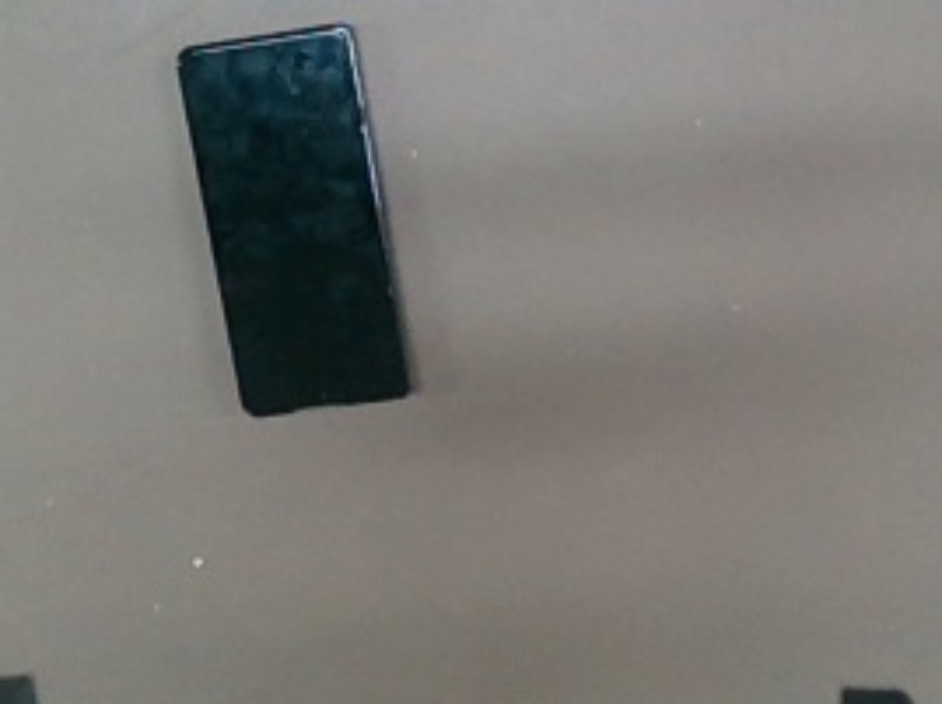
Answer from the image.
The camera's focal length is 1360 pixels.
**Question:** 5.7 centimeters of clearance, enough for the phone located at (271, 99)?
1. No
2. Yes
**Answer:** 1

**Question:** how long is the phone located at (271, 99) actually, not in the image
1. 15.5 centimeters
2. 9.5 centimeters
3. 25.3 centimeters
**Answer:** 1

